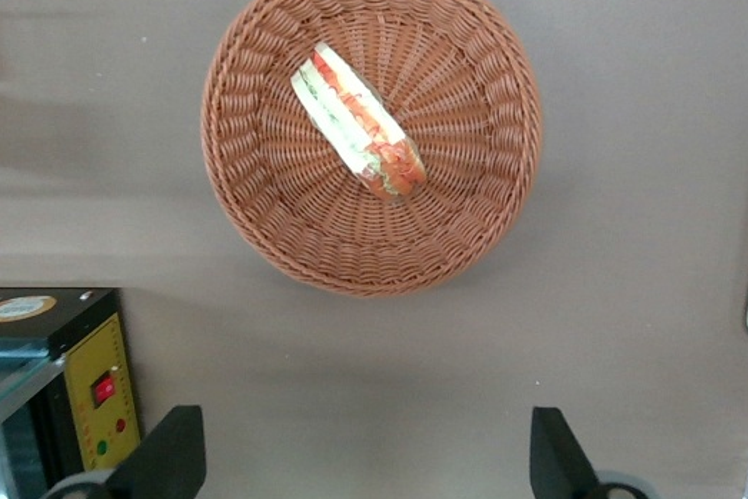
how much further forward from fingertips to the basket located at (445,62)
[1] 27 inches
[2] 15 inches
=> 2
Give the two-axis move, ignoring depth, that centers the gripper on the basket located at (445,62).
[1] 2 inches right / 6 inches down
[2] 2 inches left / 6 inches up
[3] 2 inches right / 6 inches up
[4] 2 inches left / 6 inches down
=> 3
